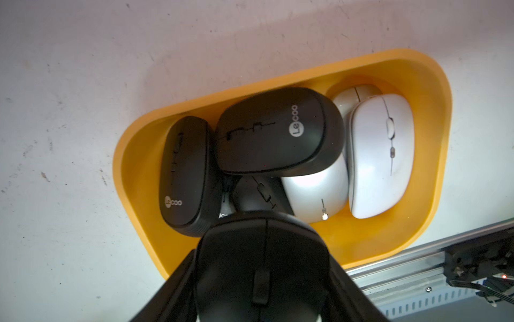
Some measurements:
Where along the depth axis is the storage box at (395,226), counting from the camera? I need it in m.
The storage box at (395,226) sits about 0.181 meters away.
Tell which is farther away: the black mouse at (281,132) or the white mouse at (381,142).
It would be the white mouse.
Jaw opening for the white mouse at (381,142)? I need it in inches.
I'd estimate 2.3 inches.
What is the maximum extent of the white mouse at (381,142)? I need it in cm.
10.4 centimeters, roughly.
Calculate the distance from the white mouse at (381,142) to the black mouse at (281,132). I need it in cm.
It's about 9.1 centimeters.
